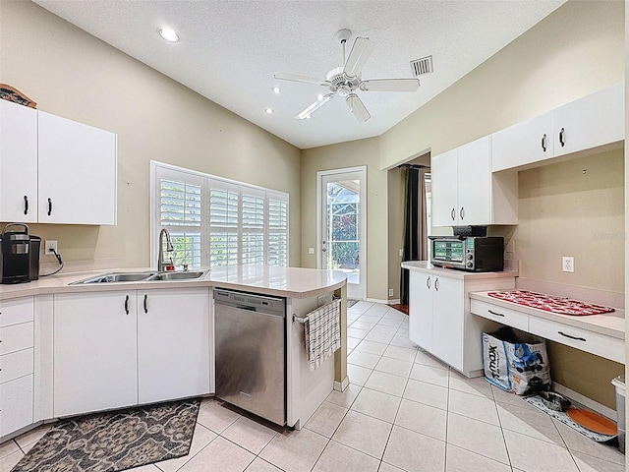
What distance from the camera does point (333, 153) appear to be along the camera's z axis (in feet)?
17.4

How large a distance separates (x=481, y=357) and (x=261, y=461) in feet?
6.47

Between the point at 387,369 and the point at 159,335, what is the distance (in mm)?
1987

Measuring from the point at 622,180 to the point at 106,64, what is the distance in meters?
4.19

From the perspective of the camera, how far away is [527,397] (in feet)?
6.75

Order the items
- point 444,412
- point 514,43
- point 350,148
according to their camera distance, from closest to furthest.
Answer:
point 444,412 < point 514,43 < point 350,148

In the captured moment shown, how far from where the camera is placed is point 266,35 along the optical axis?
238 cm

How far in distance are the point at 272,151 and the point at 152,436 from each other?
4149 millimetres

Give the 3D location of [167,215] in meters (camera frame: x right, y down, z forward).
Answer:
(-1.65, -0.23, 3.01)

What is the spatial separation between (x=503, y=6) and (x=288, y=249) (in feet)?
13.8

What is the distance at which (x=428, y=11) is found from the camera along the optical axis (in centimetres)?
212

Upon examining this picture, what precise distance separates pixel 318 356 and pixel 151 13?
2930 mm

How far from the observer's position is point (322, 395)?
2025mm

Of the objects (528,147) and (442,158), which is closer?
(528,147)

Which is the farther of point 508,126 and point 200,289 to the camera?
point 508,126

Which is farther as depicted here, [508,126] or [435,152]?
[435,152]

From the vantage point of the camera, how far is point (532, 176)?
7.65 feet

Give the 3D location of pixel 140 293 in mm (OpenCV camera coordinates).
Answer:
(-1212, 399, 1865)

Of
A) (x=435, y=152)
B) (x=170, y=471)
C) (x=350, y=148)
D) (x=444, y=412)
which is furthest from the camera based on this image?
(x=350, y=148)

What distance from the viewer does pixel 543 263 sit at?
2244mm

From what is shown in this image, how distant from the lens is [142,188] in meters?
2.78

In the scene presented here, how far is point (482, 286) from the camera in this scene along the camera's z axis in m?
2.37

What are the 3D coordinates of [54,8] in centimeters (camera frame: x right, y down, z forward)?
(-204, -179, 211)
